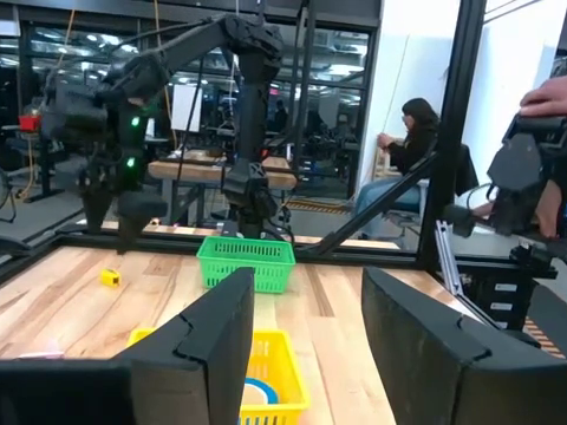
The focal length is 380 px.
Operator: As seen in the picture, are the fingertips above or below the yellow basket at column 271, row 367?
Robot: above
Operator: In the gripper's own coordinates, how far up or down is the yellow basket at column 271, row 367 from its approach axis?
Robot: down 224 millimetres
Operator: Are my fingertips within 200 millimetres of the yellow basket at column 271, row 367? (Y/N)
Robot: N
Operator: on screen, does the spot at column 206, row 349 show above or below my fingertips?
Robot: below
